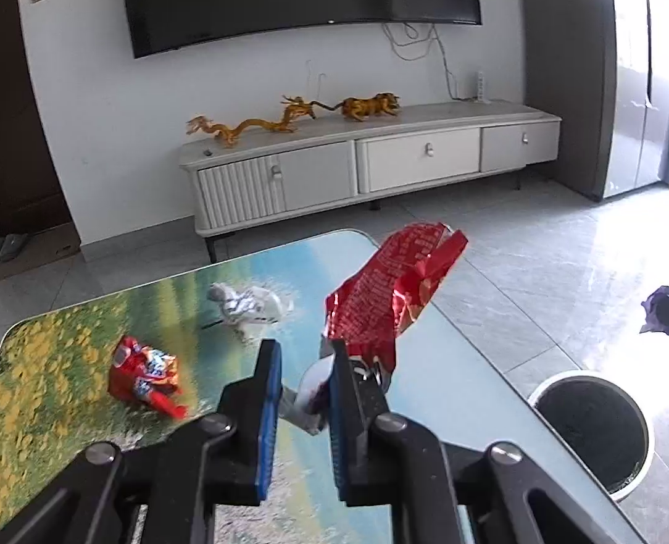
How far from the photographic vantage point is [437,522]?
0.163ft

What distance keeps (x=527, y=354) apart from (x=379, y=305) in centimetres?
93.9

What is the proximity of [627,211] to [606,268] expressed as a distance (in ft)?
2.327

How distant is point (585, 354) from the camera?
0.856m

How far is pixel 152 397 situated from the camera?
308 millimetres

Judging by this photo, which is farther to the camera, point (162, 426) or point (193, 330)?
point (193, 330)

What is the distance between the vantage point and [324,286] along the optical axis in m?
0.477

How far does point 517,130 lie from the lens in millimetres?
1600

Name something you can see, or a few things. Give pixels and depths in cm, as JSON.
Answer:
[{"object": "table", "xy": [74, 391], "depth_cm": 34.2}, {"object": "small red wrapper", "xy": [145, 375], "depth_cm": 31.6}, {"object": "white TV cabinet", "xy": [371, 162], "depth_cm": 144.6}, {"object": "tall red snack bag", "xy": [389, 298], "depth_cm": 13.2}, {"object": "crumpled white wrapper", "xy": [250, 304], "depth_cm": 39.1}]

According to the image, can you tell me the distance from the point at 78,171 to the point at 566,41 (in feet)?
7.975

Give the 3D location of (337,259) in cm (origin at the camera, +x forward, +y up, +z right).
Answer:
(52.6, 1.7, 0.5)

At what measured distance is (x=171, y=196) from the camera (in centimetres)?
148.7

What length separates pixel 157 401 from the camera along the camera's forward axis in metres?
0.308

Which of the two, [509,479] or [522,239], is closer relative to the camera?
[509,479]

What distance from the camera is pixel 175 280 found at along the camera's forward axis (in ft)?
1.681

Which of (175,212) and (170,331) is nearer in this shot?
(170,331)

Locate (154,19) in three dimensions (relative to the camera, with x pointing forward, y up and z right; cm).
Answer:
(103.1, 91.2, -63.7)

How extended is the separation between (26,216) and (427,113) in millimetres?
2243
